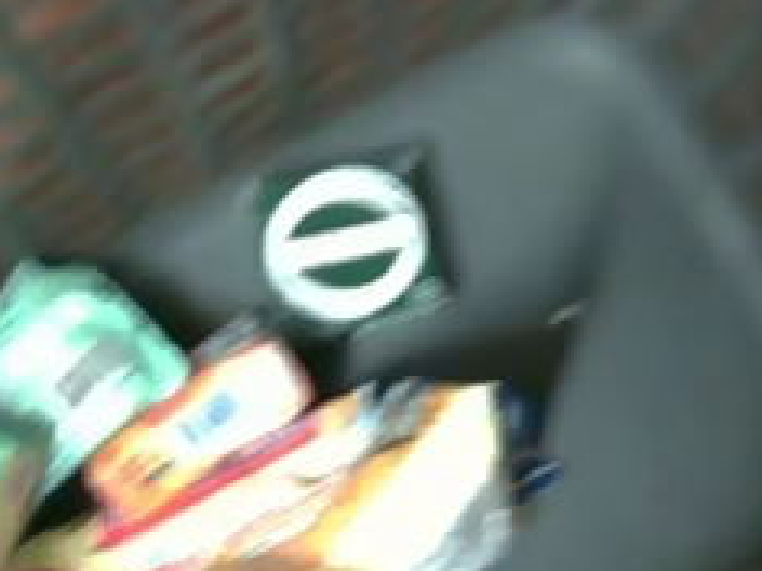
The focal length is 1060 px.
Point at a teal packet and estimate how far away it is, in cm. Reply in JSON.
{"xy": [66, 361], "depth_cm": 36.0}
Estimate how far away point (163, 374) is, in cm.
36.5
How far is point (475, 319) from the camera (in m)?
0.396
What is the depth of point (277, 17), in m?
0.304
